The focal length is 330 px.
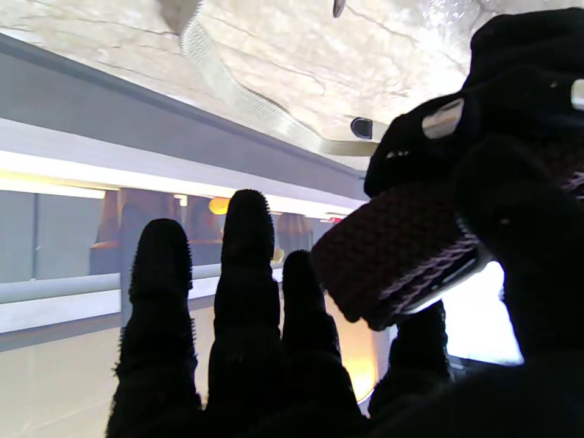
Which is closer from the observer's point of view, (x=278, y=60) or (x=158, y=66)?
(x=278, y=60)

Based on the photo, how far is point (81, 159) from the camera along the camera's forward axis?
377mm

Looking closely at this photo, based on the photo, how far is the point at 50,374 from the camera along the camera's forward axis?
1.094 feet

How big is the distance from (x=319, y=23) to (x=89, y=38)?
22.7 cm

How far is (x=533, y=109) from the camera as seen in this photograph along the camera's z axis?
9.6 cm

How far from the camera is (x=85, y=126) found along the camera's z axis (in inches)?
15.17

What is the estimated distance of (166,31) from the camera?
12.02 inches

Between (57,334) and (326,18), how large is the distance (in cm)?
39.1

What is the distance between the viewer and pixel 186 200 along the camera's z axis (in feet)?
1.59

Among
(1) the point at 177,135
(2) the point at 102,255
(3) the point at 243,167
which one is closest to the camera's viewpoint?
(2) the point at 102,255

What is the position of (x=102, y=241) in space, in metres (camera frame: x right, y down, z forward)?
(-0.216, 0.025, 0.385)

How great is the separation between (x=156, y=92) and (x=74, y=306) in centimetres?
29.0

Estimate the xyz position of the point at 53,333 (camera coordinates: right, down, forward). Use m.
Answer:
(-0.239, 0.114, 0.338)

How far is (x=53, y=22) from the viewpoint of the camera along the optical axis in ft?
0.99

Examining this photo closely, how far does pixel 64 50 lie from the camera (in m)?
0.36

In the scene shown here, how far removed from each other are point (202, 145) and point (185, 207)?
4.18 inches

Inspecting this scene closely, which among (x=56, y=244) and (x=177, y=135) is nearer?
(x=56, y=244)
